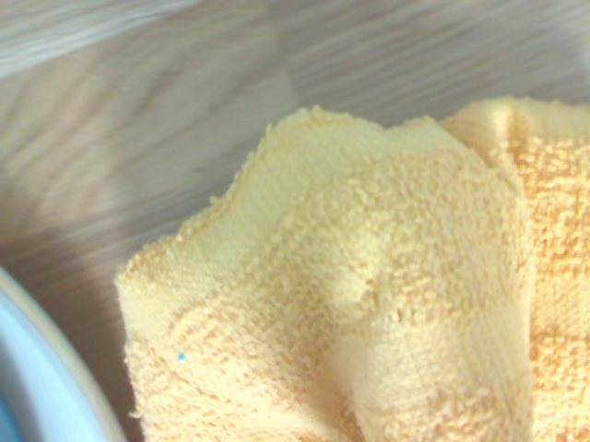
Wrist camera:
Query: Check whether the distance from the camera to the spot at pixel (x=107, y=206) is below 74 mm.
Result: Nope
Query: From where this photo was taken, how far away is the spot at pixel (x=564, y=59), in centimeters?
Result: The spot at pixel (x=564, y=59) sits about 15.7 cm away.
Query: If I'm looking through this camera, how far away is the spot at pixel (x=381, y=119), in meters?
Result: 0.162 m or so.
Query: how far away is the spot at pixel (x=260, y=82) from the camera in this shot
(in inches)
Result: 6.5 in or so.
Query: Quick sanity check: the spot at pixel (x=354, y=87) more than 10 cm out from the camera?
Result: Yep
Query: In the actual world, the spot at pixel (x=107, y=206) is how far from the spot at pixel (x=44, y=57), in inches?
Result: Somewhere around 1.9 in.
